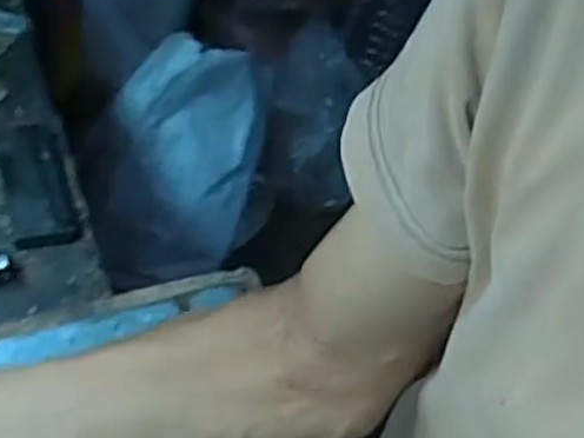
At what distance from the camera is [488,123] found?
26.9cm

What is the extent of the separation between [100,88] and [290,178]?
1.604 feet

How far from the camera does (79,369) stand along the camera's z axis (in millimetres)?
442

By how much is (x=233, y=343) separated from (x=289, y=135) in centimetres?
141.2

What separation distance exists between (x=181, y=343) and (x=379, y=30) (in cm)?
146.8

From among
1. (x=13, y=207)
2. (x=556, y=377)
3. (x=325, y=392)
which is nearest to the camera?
(x=556, y=377)

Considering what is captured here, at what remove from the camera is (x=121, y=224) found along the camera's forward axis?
1.39 m

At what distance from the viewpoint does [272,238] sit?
1.83 metres

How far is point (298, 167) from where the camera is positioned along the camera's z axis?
179.8 cm

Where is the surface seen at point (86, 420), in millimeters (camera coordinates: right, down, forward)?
(-105, 102, 431)

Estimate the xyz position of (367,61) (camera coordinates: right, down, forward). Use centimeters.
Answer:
(16.5, -34.4, 179.4)

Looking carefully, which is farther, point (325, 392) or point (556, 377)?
point (325, 392)

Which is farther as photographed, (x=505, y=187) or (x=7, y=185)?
(x=7, y=185)

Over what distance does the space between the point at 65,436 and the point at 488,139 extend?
277 millimetres

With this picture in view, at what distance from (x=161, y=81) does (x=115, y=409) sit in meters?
0.90

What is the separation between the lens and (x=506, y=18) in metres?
0.26

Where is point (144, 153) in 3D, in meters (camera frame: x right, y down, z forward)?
(-0.241, -0.107, 1.344)

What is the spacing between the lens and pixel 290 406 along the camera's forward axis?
416 mm

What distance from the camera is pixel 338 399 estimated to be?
41.0 centimetres

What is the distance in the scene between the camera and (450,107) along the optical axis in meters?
0.28

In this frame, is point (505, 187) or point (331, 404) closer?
point (505, 187)

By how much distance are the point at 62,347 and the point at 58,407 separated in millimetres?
182

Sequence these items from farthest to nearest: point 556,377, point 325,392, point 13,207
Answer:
point 13,207
point 325,392
point 556,377
